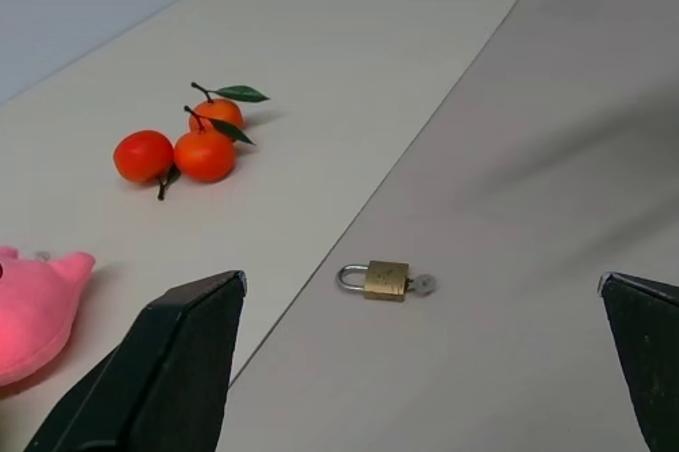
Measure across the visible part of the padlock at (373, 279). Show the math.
True size ≈ 5.7 cm
Edge pixels: (337, 277), (434, 284)
Size in the image = √((434 - 337)² + (284 - 277)²) = 97 px
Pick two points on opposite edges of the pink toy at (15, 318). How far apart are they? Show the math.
True size ≈ 6.4 cm
Edge pixels: (11, 381), (20, 260)
Size in the image = √((20 - 11)² + (381 - 260)²) = 121 px
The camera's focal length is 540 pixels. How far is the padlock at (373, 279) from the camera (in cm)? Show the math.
Distance = focal length × true size / size in the image = 540 × 5.7 / 97 = 31.7 cm
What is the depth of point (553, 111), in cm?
41.6
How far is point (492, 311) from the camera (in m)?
0.285
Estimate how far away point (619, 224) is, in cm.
32.3
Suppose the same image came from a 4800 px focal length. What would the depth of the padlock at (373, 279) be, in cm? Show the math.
Distance = focal length × true size / size in the image = 4800 × 5.7 / 97 = 282.1 cm
